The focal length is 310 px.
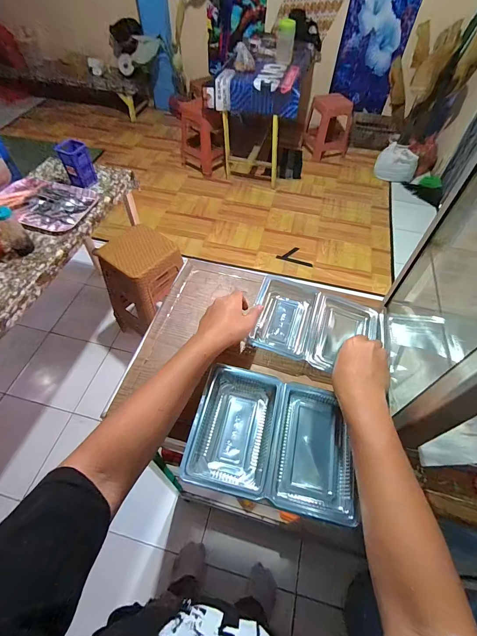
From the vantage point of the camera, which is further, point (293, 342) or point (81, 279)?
point (81, 279)

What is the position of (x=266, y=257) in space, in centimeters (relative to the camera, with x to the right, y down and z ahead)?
(20.4, -44.2, 228.1)

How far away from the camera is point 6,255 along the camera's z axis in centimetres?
116.5

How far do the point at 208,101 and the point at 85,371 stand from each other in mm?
2167

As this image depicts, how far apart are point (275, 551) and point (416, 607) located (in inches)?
47.47

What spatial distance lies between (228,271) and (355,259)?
5.873ft

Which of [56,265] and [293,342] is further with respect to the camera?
[56,265]

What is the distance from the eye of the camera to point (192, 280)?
0.699 m

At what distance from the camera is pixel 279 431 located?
0.477 meters

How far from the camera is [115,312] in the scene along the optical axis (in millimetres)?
1782

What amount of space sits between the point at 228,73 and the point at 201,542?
296.4 centimetres

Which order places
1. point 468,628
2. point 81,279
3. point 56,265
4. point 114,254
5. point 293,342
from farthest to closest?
1. point 81,279
2. point 114,254
3. point 56,265
4. point 293,342
5. point 468,628

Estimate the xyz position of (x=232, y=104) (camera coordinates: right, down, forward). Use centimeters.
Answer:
(-5.0, -169.6, 246.9)

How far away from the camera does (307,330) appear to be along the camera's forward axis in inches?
24.28

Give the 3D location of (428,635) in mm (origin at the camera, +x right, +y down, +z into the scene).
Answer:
(169, 282, 277)

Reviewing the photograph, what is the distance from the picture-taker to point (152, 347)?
60.2cm

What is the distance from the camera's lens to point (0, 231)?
1.181 m

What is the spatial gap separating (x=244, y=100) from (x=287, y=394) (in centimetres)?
267.9

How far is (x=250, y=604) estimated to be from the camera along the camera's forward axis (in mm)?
1195

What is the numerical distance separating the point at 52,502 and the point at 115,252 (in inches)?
50.06

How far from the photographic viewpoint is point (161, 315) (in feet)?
2.105

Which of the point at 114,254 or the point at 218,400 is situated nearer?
the point at 218,400

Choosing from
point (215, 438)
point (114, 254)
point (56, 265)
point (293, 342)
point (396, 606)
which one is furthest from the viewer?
point (114, 254)
